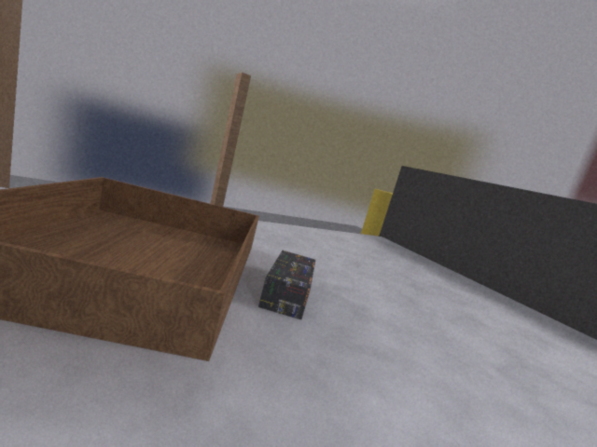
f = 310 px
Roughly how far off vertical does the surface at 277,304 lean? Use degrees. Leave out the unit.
0
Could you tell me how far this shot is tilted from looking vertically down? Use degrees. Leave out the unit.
79
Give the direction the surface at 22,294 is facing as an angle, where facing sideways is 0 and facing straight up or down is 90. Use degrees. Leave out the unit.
0
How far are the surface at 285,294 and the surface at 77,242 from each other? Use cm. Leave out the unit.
25.3
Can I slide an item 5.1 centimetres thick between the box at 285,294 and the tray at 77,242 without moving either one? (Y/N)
N.
